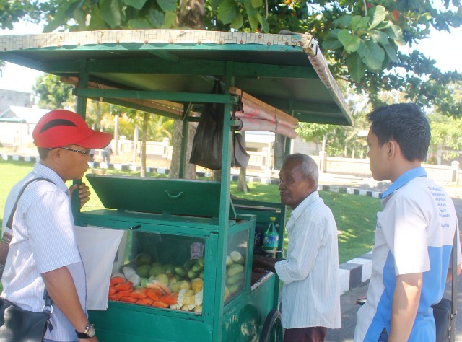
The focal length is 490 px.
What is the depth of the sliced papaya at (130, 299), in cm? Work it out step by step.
Endpoints: (120, 298), (137, 300)
Real size ≈ 8.6 cm
Apparent size = sqrt((137 - 120)^2 + (300 - 298)^2) = 17 px
Depth = focal length * real size / apparent size = 490 * 8.6 / 17 = 247.9 cm
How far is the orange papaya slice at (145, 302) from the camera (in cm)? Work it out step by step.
Endpoints: (137, 300), (153, 302)
Real size ≈ 8.3 cm
Apparent size = sqrt((153 - 137)^2 + (302 - 300)^2) = 16 px
Depth = focal length * real size / apparent size = 490 * 8.3 / 16 = 254.2 cm
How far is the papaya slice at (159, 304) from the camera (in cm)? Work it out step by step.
Endpoints: (152, 303), (168, 305)
Real size ≈ 8.5 cm
Apparent size = sqrt((168 - 152)^2 + (305 - 303)^2) = 16 px
Depth = focal length * real size / apparent size = 490 * 8.5 / 16 = 260.3 cm
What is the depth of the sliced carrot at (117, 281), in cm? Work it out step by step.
Endpoints: (109, 284), (125, 279)
Real size ≈ 8.7 cm
Apparent size = sqrt((125 - 109)^2 + (284 - 279)^2) = 17 px
Depth = focal length * real size / apparent size = 490 * 8.7 / 17 = 250.8 cm
